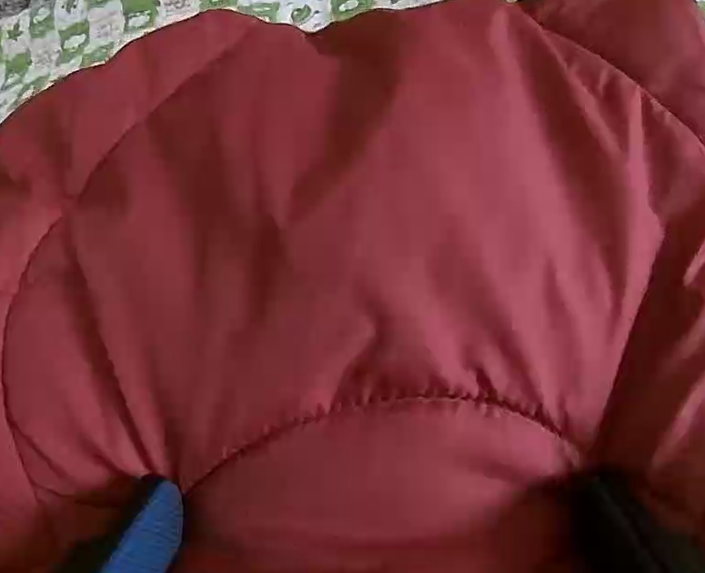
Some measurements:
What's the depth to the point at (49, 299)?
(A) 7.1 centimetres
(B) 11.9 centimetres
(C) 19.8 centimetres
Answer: (B) 11.9 centimetres
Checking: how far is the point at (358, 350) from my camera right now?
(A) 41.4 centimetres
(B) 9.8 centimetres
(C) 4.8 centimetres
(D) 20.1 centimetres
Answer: (B) 9.8 centimetres
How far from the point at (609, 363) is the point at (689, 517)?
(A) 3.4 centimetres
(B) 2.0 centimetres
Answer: (A) 3.4 centimetres
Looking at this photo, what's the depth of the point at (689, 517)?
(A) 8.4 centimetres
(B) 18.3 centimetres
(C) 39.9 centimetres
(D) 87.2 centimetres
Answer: (A) 8.4 centimetres
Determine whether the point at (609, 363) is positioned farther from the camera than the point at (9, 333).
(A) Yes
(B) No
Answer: (B) No
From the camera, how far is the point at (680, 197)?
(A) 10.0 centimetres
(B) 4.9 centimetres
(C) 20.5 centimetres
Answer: (A) 10.0 centimetres
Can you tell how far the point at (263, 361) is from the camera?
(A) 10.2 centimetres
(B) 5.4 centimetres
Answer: (A) 10.2 centimetres
